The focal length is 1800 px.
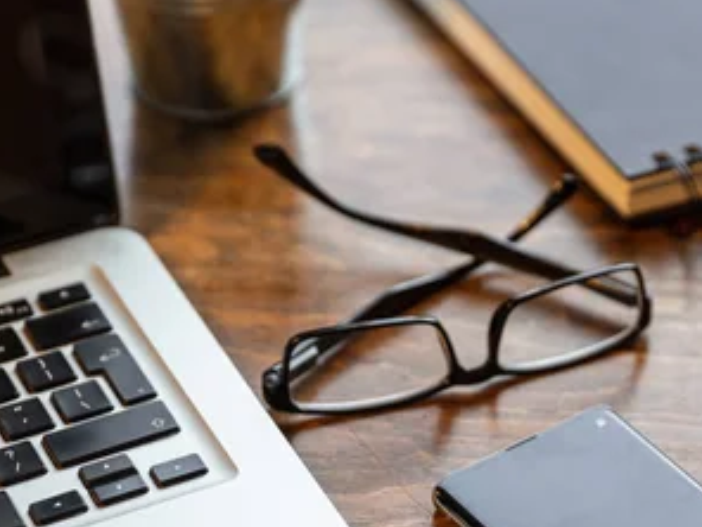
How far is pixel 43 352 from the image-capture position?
0.87 meters

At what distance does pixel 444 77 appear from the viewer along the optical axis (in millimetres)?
1139

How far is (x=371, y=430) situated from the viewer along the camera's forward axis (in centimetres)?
89

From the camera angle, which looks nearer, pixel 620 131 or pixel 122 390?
pixel 122 390

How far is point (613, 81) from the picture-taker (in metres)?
1.05

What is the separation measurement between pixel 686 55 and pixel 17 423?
0.47m

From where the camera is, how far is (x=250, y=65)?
3.55ft

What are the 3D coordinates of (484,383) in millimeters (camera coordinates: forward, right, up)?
(912, 68, -61)

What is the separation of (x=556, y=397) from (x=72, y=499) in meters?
0.25

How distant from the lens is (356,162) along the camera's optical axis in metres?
1.07

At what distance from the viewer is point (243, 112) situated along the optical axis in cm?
110

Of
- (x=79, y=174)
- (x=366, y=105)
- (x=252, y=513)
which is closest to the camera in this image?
(x=252, y=513)

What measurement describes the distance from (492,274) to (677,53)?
19 cm

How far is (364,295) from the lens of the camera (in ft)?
3.19

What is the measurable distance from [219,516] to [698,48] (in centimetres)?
45

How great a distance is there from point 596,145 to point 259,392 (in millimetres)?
247

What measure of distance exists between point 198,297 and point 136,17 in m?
0.20

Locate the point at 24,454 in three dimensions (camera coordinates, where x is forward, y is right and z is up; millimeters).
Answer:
(817, -147, -86)

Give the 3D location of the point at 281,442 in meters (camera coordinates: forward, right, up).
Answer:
(0.84, -0.03, -0.08)

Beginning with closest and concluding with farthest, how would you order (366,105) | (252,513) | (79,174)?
(252,513), (79,174), (366,105)

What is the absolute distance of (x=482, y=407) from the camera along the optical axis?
0.90m

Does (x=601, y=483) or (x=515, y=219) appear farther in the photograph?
(x=515, y=219)
